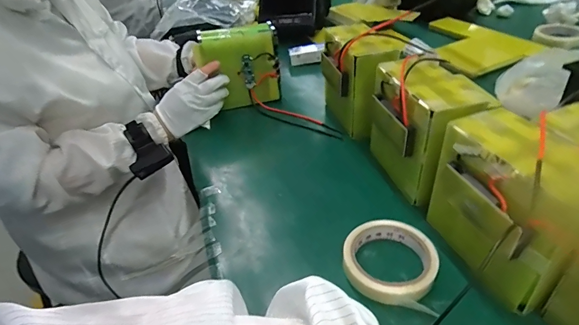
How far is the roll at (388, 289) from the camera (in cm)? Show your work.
Edges: (391, 219), (391, 305)
True size: about 9.5 cm
Size in the image = 305 - 219 = 86 px
Focal length: about 370 px
Depth = focal length * true size / size in the image = 370 * 9.5 / 86 = 40.9 cm
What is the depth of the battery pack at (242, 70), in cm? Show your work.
Edges: (193, 54), (277, 43)
True size: about 16.2 cm
Size in the image = sqrt((277 - 193)^2 + (54 - 43)^2) = 85 px
Depth = focal length * true size / size in the image = 370 * 16.2 / 85 = 70.5 cm
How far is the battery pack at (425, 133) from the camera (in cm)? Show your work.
Edges: (488, 92), (407, 200)
True size: about 18.0 cm
Size in the image = sqrt((488 - 407)^2 + (200 - 92)^2) = 135 px
Depth = focal length * true size / size in the image = 370 * 18.0 / 135 = 49.3 cm
